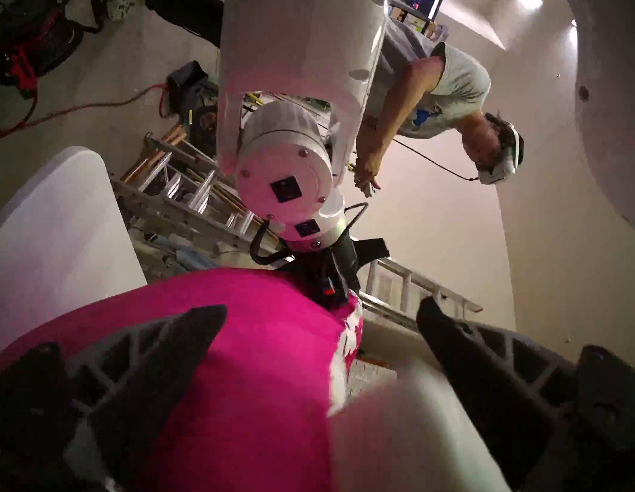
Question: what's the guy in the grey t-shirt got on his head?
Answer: A white headset

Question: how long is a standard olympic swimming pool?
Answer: 50 metres

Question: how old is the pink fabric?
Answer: Can't tell its age from a photo.

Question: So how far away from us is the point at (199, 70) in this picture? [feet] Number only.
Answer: 5.7

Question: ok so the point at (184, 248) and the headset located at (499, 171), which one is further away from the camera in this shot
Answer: point at (184, 248)

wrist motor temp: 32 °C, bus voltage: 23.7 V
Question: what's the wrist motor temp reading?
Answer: 32 °C

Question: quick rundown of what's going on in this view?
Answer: A white robot arm with a black gripper is at a bright pink piece of fabric, with this camera's own black gripper fingers in the foreground. Behind it, a person in a grey t-shirt stands in a cluttered room with a metal ladder and a red cord on the floor.

